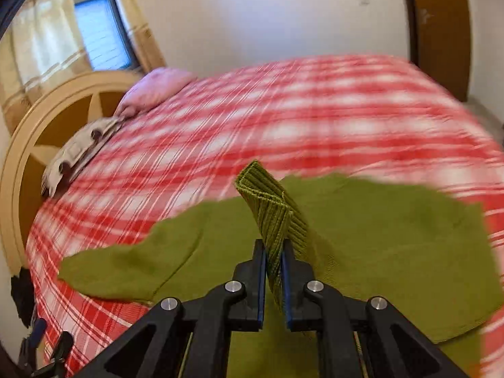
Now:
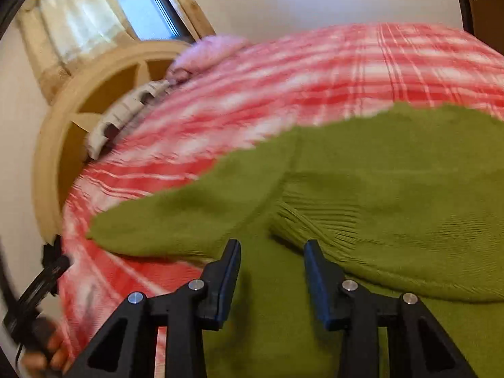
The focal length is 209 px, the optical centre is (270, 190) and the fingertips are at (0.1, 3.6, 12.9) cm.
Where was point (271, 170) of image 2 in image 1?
[184, 238]
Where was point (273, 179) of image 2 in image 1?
[184, 245]
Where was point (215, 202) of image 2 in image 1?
[150, 260]
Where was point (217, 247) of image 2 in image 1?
[153, 295]
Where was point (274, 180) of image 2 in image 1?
[184, 246]
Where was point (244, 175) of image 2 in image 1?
[167, 240]
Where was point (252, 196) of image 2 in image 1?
[172, 260]
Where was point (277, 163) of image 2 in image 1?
[188, 233]
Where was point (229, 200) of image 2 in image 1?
[158, 259]
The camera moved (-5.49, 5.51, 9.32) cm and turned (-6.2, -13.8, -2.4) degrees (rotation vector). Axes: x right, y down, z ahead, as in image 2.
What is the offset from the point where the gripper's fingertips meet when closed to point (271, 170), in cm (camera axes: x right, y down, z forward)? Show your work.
Same point in image 1: (184, 238)
Lens distortion: too large to triangulate
Estimated depth ≈ 20.4 cm
Right of the camera = (x - centre x) * depth / focal length = (271 - 270) * 20.4 / 209 = 0.1 cm
Down from the camera = (y - centre y) * depth / focal length = (170 - 190) * 20.4 / 209 = -2.0 cm
Offset = (right, down, depth) - fingertips = (0.1, -2.0, 20.4) - (0.1, 3.6, 12.9) = (0.0, -5.6, 7.5) cm
Between the fingers? no
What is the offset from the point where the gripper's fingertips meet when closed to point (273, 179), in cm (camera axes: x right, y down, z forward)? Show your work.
Same point in image 1: (184, 245)
Lens distortion: too large to triangulate
Estimated depth ≈ 19.4 cm
Right of the camera = (x - centre x) * depth / focal length = (273 - 270) * 19.4 / 209 = 0.3 cm
Down from the camera = (y - centre y) * depth / focal length = (179 - 190) * 19.4 / 209 = -1.0 cm
Offset = (right, down, depth) - fingertips = (0.3, -1.0, 19.4) - (0.1, 3.6, 12.9) = (0.2, -4.6, 6.5) cm
Between the fingers? no
